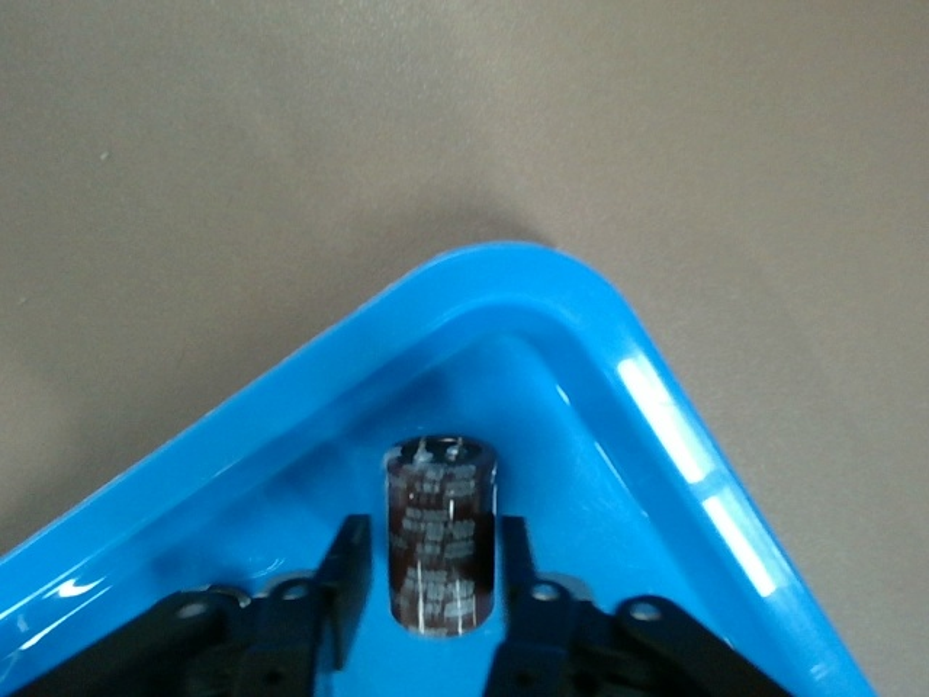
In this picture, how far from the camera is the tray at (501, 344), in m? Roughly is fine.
0.16
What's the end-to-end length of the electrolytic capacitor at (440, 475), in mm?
46
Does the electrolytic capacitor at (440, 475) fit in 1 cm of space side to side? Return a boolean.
false
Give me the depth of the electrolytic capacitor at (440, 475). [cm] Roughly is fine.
12
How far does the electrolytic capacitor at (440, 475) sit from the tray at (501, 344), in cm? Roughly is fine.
5
